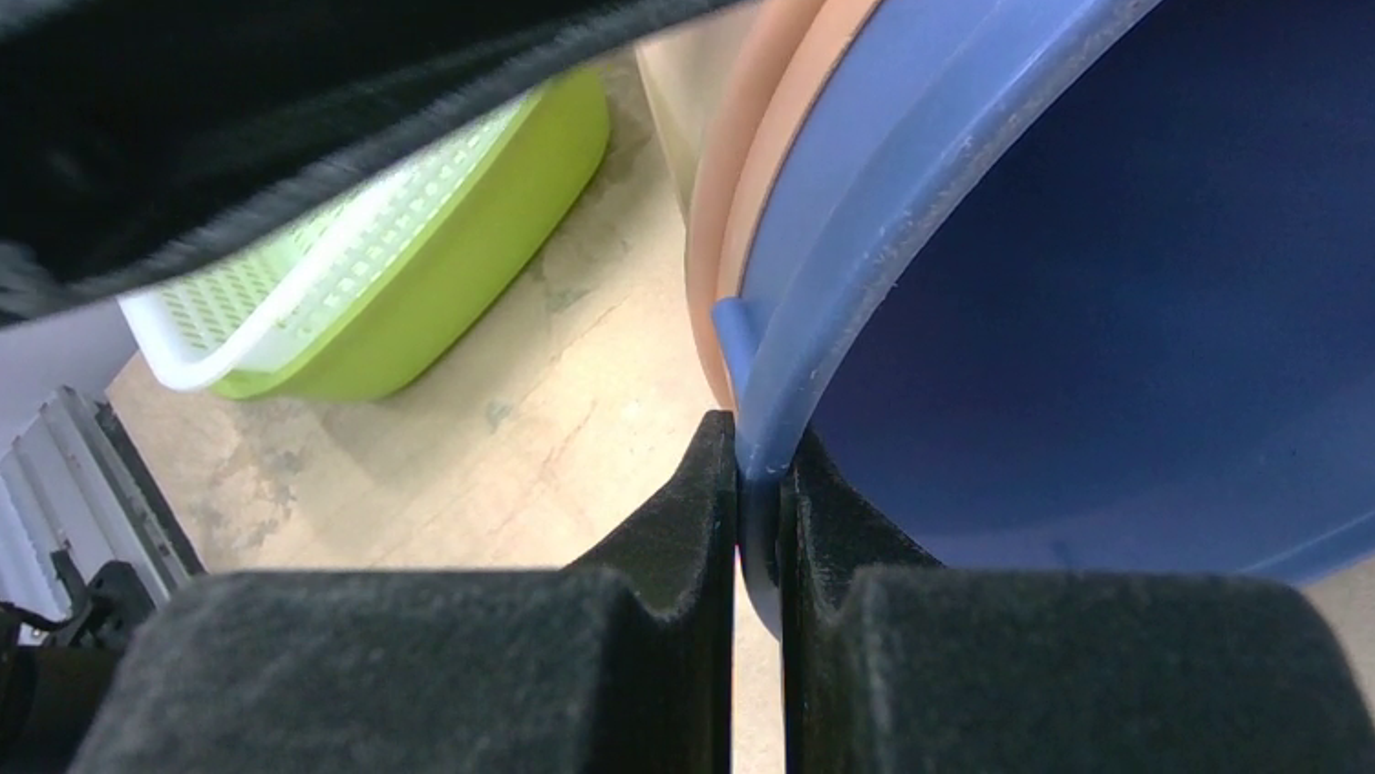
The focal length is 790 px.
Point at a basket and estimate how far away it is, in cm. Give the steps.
Position in the image: (324, 315)
Edges: (171, 387), (590, 177)
Apparent size = √((590 - 171)² + (387 - 177)²) = 469 px
Real size ≈ 22.4 cm
Depth = focal length · real size / apparent size = 790 · 22.4 / 469 = 37.7 cm
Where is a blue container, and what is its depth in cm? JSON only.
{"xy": [1154, 357], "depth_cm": 20.2}
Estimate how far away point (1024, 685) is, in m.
0.032
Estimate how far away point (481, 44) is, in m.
0.076
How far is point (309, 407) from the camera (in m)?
0.479
